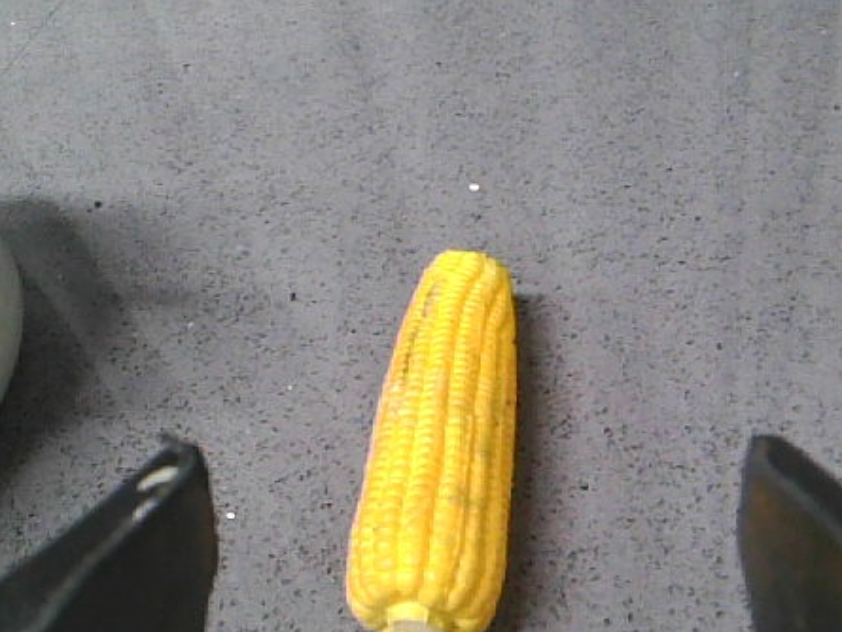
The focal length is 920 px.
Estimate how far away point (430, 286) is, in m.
0.366
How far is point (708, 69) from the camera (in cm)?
52.7
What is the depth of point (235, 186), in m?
0.505
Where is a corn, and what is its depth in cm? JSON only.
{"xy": [430, 530], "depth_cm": 28.1}
